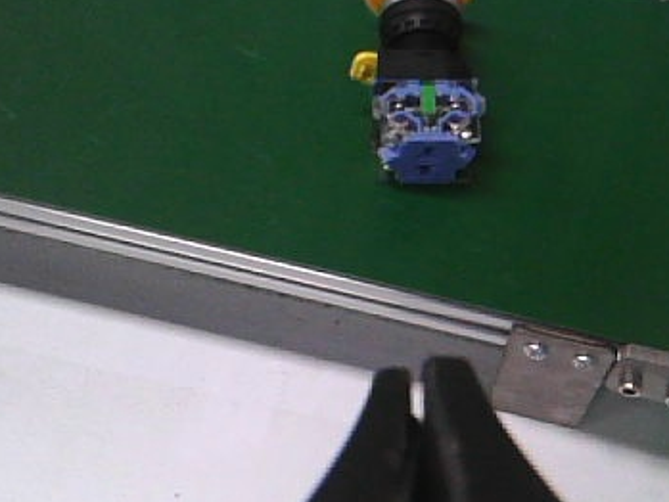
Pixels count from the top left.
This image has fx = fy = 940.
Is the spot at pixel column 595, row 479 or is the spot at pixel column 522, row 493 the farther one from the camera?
the spot at pixel column 595, row 479
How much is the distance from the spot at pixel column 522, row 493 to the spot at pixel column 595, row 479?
276 mm
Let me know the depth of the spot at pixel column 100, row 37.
344 mm
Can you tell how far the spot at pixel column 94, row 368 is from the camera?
363 mm
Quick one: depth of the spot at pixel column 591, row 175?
317 mm
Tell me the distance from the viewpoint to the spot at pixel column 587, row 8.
352 mm
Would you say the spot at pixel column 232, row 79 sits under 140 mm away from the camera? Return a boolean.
false
